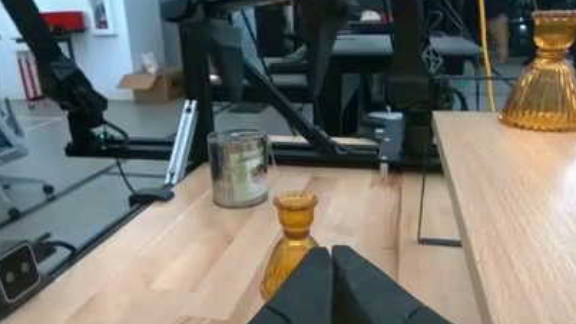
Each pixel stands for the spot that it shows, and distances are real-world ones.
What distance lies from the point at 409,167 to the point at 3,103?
286.9 cm

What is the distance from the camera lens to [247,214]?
1.964ft

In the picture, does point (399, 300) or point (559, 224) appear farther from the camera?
point (559, 224)

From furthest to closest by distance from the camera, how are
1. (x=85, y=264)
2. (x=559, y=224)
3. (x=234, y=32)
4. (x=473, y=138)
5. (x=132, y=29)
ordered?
(x=132, y=29), (x=85, y=264), (x=234, y=32), (x=473, y=138), (x=559, y=224)

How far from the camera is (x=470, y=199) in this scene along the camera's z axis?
0.833 ft

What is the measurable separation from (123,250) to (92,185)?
9.759 ft

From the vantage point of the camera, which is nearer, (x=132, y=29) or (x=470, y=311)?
(x=470, y=311)

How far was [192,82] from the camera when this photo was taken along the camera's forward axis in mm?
774

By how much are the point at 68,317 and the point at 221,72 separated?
254 mm

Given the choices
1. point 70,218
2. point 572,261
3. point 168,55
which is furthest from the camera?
point 168,55

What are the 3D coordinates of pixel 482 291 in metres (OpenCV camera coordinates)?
(0.075, 0.050, 0.175)

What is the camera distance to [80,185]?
3.231 metres

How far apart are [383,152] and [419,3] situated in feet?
0.759

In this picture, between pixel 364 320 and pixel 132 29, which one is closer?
pixel 364 320

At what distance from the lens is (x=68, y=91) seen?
81.5cm

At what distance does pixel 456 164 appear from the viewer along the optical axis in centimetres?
31.3

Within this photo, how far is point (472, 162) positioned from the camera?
1.022 ft

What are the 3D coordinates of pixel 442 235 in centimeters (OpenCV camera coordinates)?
(17.4, 8.4, 52.0)

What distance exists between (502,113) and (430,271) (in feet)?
0.536

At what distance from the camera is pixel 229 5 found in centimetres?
39.5

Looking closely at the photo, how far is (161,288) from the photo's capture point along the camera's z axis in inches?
17.32

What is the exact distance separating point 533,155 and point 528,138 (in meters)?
0.044

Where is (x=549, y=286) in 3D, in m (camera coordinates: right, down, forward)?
(0.099, 0.047, 0.173)
